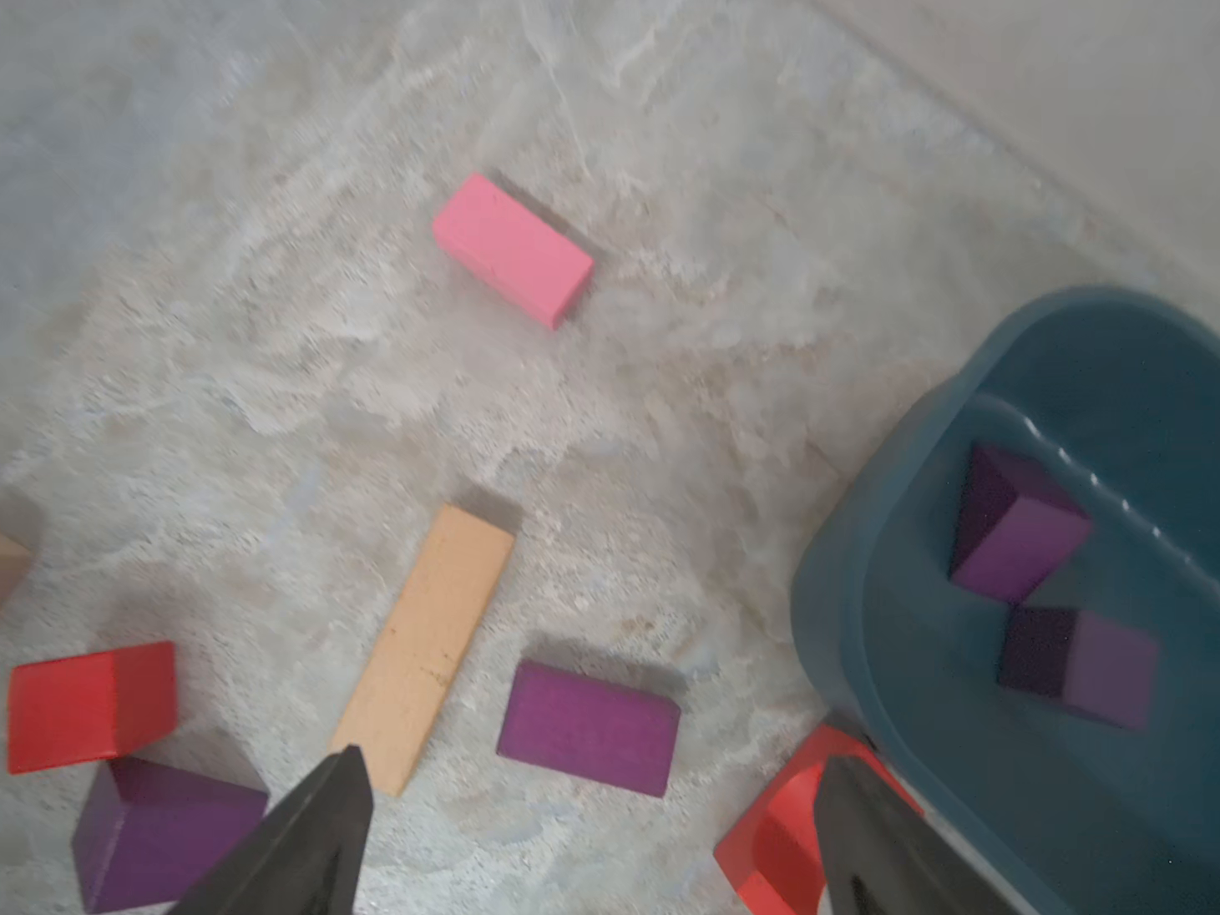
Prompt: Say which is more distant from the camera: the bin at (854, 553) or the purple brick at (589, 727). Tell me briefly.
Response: The purple brick is further away.

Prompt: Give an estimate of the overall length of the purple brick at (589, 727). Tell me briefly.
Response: Looks like 59 millimeters.

